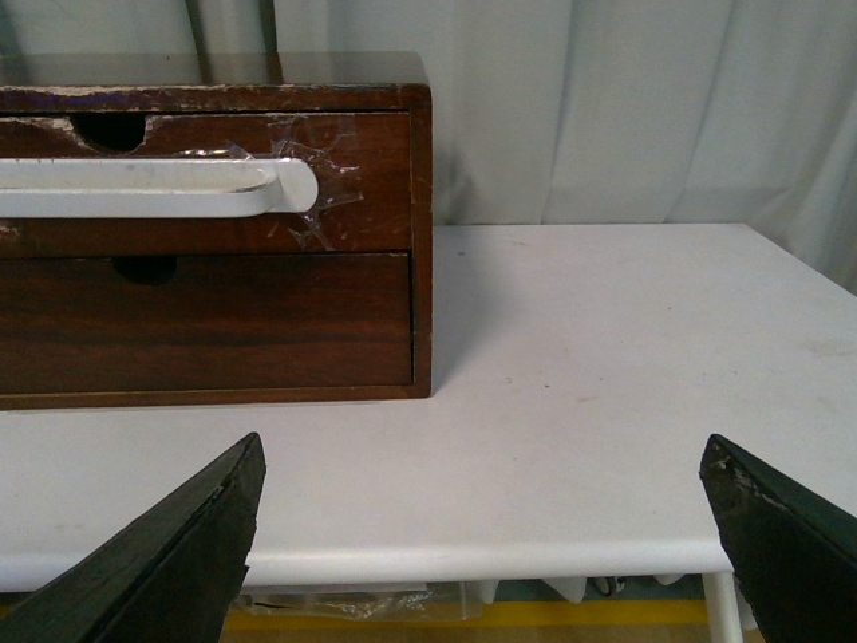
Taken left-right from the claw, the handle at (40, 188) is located 21.9 centimeters to the left.
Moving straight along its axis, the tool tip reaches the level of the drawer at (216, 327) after 22.7 centimeters.
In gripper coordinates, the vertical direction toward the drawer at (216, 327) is down.
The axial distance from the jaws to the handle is 21.0 centimeters.
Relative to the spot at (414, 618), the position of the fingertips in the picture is higher.
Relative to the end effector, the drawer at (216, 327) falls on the left.
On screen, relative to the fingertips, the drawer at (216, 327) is higher.
